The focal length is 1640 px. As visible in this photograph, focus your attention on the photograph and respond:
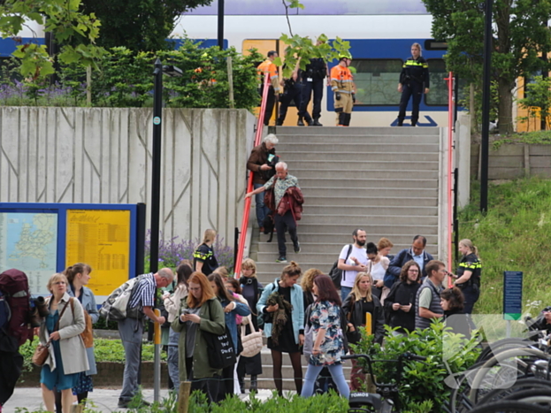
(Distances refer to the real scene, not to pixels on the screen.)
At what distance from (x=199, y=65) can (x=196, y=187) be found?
2.53 meters

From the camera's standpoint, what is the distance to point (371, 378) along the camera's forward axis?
12.9 metres

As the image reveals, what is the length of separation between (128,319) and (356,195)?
1273 centimetres

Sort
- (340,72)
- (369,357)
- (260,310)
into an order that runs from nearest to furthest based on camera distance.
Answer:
(369,357), (260,310), (340,72)

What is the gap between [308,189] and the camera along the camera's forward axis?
30.3m

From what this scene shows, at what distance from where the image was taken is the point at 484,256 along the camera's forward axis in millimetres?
28196

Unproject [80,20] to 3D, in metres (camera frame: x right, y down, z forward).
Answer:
(-1.90, -1.82, 16.07)

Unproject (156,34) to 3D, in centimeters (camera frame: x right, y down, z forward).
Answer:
(-263, -380, 3621)

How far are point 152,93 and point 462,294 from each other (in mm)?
12709

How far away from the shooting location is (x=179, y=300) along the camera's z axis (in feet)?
58.2

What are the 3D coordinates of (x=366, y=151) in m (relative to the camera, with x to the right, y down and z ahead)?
(1.77, -1.07, 31.96)

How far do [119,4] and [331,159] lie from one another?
20.7 ft

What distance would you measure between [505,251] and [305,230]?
3.48 meters

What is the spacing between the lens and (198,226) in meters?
29.9

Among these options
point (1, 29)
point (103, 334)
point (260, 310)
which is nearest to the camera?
point (1, 29)

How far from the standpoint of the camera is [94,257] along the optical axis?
66.6 ft

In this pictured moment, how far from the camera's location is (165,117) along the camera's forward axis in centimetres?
3025

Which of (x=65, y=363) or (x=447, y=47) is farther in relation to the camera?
(x=447, y=47)

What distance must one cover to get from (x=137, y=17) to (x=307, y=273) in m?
17.7

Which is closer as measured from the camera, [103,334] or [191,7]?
[103,334]

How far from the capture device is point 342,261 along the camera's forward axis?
23018mm

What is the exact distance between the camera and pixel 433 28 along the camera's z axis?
36.8 meters

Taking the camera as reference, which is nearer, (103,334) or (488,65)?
(103,334)
